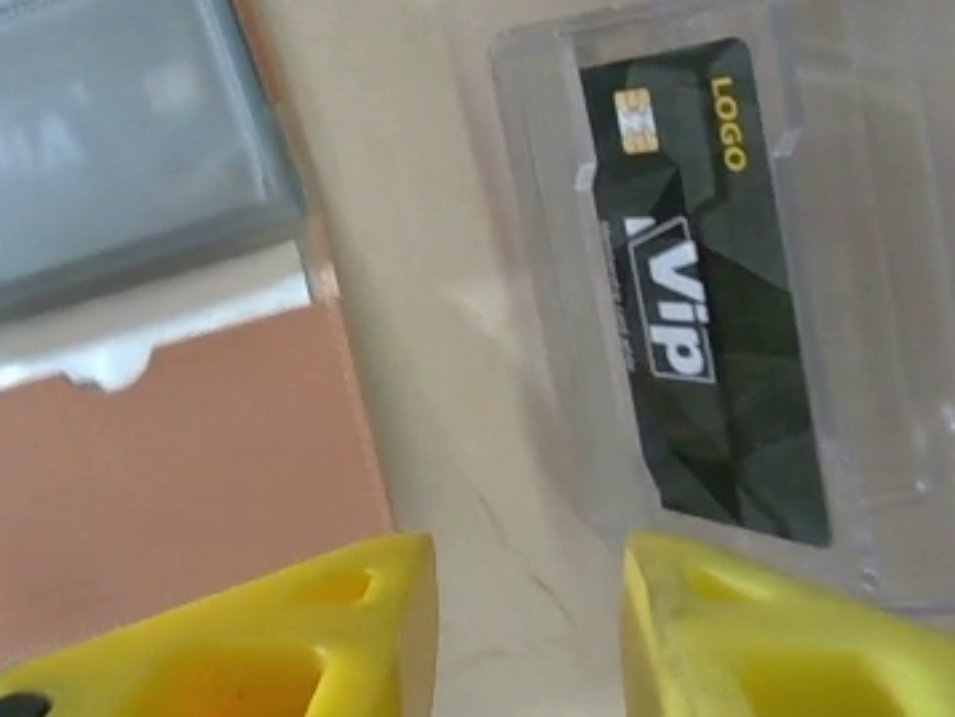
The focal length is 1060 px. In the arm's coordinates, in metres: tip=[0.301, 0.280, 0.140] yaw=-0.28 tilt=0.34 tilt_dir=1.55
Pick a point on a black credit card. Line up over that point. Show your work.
Black credit card: at (704, 290)
Where the gripper would land: (581, 292)
Error right in the image ≈ 0.022 m
Error up in the image ≈ 0.008 m
Image right, in the arm's axes = (cos(yaw), sin(yaw)) = (cos(-0.28), sin(-0.28)) = (0.961, -0.276)
Image up, in the arm's axes = (-sin(yaw), cos(yaw)) = (0.276, 0.961)
Move = error right * image right + error up * image up = 0.022 * (0.961, -0.276) + 0.008 * (0.276, 0.961) = (0.023, 0.002) m
Goal = tip + move = (0.301, 0.280) + (0.023, 0.002) = (0.324, 0.282) m
Distance to move = sqrt(0.023^2 + 0.002^2) = 0.023 m
Already lined up (within 0.02 m)? 0.023 >= 0.02, so no
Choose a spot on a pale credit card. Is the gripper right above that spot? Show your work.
Pale credit card: at (54, 143)
Where the gripper would land: (581, 292)
Error right in the image ≈ -0.106 m
Error up in the image ≈ 0.030 m
Image right, in the arm's axes = (cos(yaw), sin(yaw)) = (cos(-0.28), sin(-0.28)) = (0.961, -0.276)
Image up, in the arm's axes = (-sin(yaw), cos(yaw)) = (0.276, 0.961)
Move = error right * image right + error up * image up = -0.106 * (0.961, -0.276) + 0.030 * (0.276, 0.961) = (-0.094, 0.058) m
Goal = tip + move = (0.301, 0.280) + (-0.094, 0.058) = (0.207, 0.338) m
Distance to move = sqrt((-0.094)^2 + 0.058^2) = 0.110 m
Lined up (within 0.02 m)? 0.110 >= 0.02, so no
